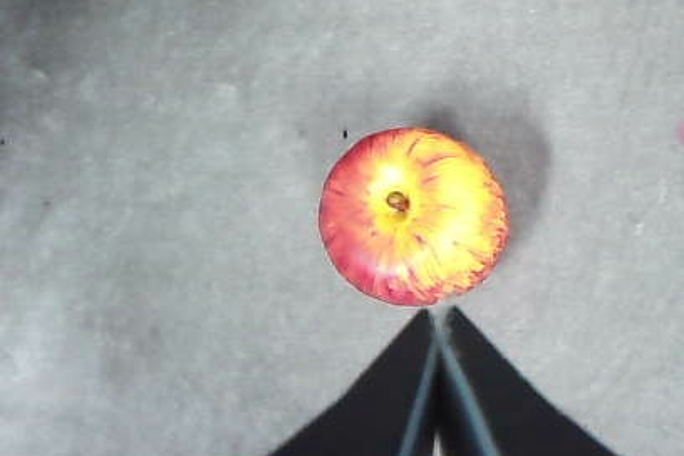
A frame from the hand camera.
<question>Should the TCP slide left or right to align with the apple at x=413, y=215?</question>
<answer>left</answer>
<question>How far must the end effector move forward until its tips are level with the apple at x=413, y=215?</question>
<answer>approximately 6.0 in</answer>
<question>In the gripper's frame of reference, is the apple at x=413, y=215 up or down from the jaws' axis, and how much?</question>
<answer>down by 1.8 in</answer>
